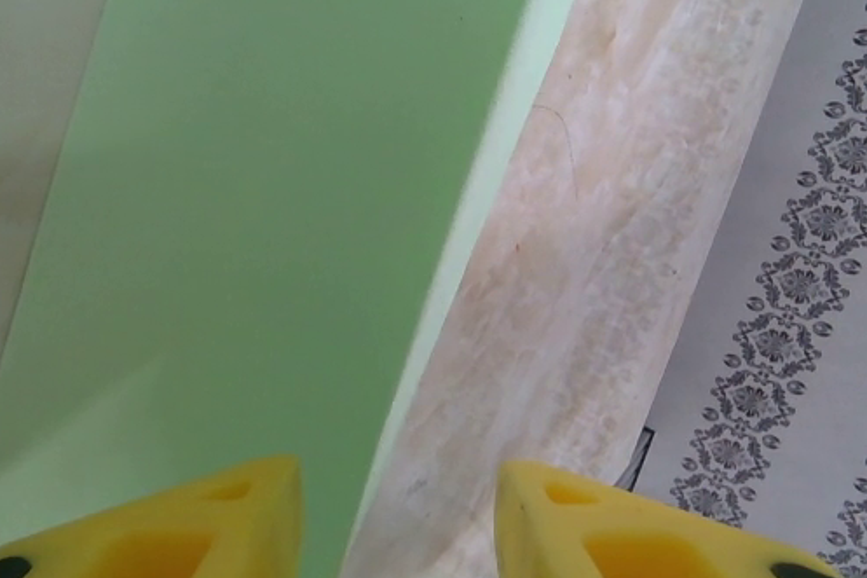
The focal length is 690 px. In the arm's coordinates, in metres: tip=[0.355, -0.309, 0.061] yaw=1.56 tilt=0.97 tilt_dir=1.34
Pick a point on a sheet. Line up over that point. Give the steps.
Sheet: at (267, 199)
Where the gripper would land: (190, 357)
Error right in the image ≈ 0.022 m
Error up in the image ≈ 0.020 m
Image right, in the arm's axes = (cos(yaw), sin(yaw)) = (cos(1.56), sin(1.56)) = (0.011, 1.000)
Image up, in the arm's axes = (-sin(yaw), cos(yaw)) = (-1.000, 0.011)
Move = error right × image right + error up × image up = 0.022 × (0.011, 1.000) + 0.020 × (-1.000, 0.011) = (-0.020, 0.022) m
Target = tip + move = (0.355, -0.309) + (-0.020, 0.022) = (0.335, -0.287) m
Length of the move = √((-0.020)² + 0.022²) = 0.030 m
Already lined up (within 0.02 m)? 0.030 ≥ 0.02, so no
